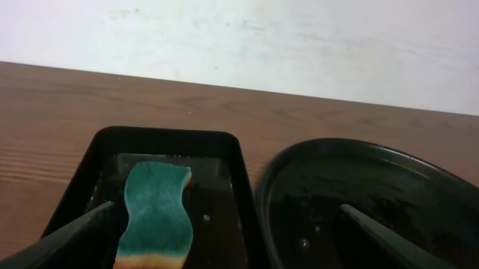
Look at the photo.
whats the distance gripper tips -> the rectangular tray at pixel 226,209
I estimate 8.6 inches.

